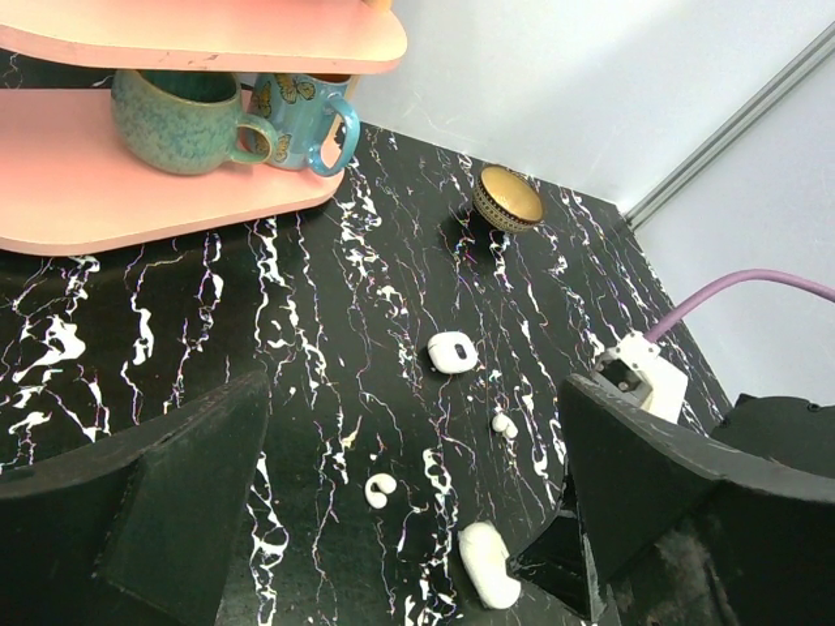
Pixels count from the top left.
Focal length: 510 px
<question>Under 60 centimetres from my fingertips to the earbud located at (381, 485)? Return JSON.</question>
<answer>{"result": true}</answer>
